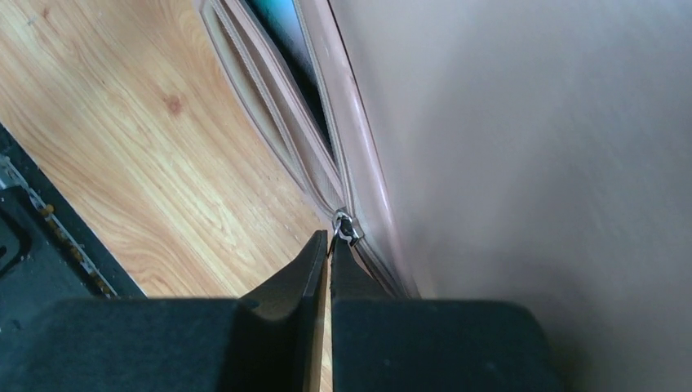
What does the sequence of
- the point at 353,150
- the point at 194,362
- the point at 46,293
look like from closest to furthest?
the point at 194,362, the point at 353,150, the point at 46,293

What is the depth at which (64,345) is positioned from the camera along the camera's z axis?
0.102ft

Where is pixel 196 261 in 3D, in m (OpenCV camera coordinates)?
(-0.109, 0.050, 0.260)

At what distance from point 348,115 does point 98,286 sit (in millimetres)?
261

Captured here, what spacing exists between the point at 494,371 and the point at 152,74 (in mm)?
301

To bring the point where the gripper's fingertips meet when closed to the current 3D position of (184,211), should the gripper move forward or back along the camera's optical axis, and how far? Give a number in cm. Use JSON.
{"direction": "forward", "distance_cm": 11.2}

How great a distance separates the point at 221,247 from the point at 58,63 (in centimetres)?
19.6

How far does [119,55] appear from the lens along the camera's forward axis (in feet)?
0.875

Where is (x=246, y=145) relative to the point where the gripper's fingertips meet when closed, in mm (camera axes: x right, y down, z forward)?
(-64, -55, 106)

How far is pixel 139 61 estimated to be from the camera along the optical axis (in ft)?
0.869

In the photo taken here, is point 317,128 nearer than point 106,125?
Yes

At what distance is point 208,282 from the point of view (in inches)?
10.18

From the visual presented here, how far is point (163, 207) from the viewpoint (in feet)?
0.862

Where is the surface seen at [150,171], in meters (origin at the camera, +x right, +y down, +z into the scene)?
(-0.145, -0.017, 0.264)

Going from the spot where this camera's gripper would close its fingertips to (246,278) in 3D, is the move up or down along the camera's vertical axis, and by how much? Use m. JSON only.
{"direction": "down", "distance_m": 0.042}

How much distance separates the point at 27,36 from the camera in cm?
27.6

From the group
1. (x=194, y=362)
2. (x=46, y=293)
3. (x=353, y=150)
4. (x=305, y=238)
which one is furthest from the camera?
(x=46, y=293)

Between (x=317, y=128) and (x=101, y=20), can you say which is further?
(x=101, y=20)

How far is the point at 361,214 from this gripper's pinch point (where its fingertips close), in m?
0.020

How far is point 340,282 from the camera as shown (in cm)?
9.0

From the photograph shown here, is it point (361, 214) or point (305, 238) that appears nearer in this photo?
point (361, 214)

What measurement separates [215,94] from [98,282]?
17.6 centimetres

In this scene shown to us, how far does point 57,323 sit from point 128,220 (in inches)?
10.67

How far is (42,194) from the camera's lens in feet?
0.923

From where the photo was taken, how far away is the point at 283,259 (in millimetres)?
252

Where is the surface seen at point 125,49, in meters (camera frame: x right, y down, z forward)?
(-0.167, -0.111, 0.266)

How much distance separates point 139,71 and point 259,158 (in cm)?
11.7
